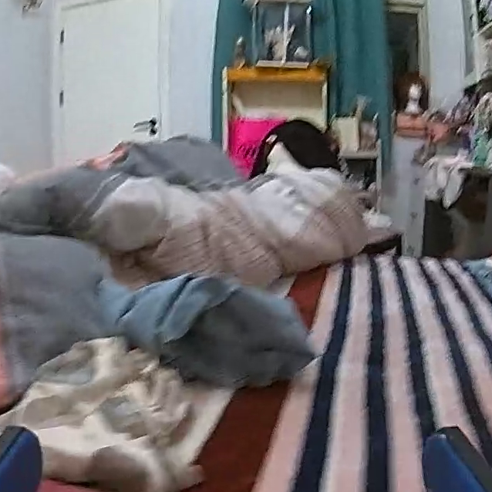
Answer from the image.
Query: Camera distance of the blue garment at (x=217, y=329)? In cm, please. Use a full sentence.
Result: From the lens, the blue garment at (x=217, y=329) is about 63.0 cm away.
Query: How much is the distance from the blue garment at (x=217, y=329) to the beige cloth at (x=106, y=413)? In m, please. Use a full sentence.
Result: In the real scene, the blue garment at (x=217, y=329) and the beige cloth at (x=106, y=413) are separated by 0.212 m, point to point.
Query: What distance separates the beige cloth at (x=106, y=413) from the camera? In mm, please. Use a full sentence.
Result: In this image, the depth of the beige cloth at (x=106, y=413) is roughly 465 mm.
